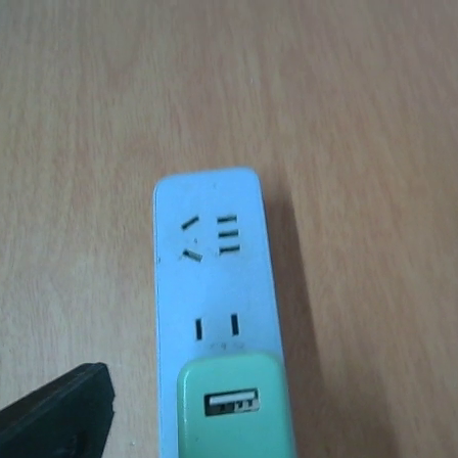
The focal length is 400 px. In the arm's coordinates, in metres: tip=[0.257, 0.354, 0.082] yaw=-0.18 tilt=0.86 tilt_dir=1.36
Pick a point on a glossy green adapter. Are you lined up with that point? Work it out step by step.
Glossy green adapter: pixel (234, 409)
Spot straight below the gripper: (286, 384)
Error right in the image ≈ -0.012 m
Error up in the image ≈ -0.005 m
Image right, in the arm's axes = (cos(yaw), sin(yaw)) = (cos(-0.18), sin(-0.18)) = (0.984, -0.179)
Image up, in the arm's axes = (-sin(yaw), cos(yaw)) = (0.179, 0.984)
Move = error right × image right + error up × image up = -0.012 × (0.984, -0.179) + (-0.005) × (0.179, 0.984) = (-0.013, -0.003) m
Target = tip + move = (0.257, 0.354) + (-0.013, -0.003) = (0.244, 0.351) m
Distance to move = √((-0.013)² + (-0.003)²) = 0.013 m
Lined up (within 0.02 m)? 0.013 < 0.02, so yes
